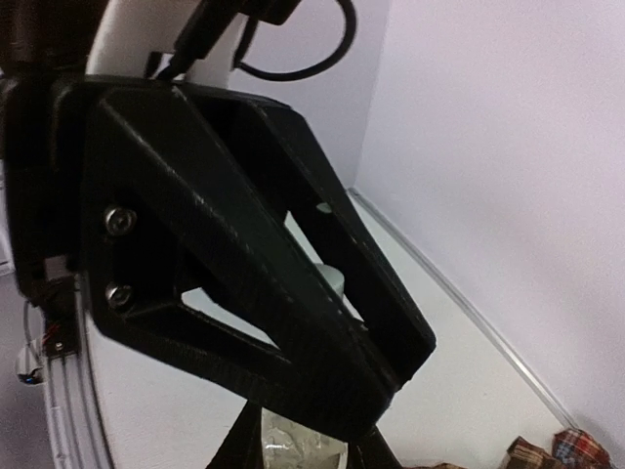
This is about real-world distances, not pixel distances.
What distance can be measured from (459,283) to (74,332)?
799 mm

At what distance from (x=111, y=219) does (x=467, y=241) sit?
2.359 feet

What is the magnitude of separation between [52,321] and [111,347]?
0.439ft

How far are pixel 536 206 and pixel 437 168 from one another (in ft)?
0.809

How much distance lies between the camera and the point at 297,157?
0.263ft

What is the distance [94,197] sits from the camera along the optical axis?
0.198 feet

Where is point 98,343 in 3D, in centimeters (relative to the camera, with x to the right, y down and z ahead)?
(-36.8, 19.2, 49.9)

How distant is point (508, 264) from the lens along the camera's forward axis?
0.584 metres

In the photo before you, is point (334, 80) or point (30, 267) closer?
point (30, 267)

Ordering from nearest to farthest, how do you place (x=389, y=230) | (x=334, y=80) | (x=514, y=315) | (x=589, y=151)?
(x=589, y=151), (x=514, y=315), (x=334, y=80), (x=389, y=230)

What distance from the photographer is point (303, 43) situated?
0.631 meters

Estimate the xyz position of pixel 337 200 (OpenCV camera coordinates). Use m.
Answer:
(0.008, -0.008, 0.080)

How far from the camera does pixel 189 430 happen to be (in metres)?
0.420

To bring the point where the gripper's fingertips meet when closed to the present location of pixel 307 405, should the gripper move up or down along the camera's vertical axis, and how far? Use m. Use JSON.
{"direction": "up", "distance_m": 0.018}

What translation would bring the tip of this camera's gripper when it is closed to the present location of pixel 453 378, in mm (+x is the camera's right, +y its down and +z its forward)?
(266, 208, 437)

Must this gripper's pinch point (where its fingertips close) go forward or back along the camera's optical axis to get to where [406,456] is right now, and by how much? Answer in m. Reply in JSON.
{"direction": "forward", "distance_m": 0.326}

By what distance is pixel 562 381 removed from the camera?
0.488m

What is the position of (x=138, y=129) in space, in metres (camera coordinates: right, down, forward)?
(-0.031, -0.019, 0.055)

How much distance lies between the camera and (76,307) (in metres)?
0.537

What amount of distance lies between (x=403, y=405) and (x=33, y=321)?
694 mm

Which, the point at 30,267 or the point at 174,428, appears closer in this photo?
the point at 30,267

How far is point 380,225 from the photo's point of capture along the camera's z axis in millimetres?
851

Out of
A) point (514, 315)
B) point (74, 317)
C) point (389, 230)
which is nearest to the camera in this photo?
point (74, 317)

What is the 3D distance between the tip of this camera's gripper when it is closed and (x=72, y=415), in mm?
518

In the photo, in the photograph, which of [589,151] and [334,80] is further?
[334,80]

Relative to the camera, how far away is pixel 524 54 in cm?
43.6

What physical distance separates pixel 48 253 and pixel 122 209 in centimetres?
3.1
